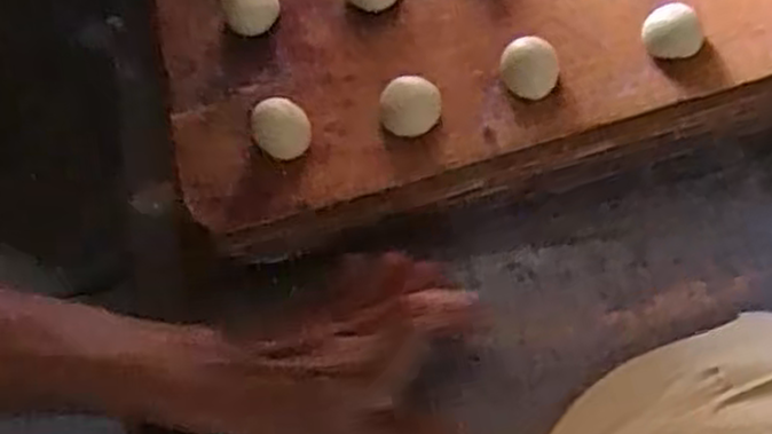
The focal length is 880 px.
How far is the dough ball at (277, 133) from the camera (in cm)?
49.8
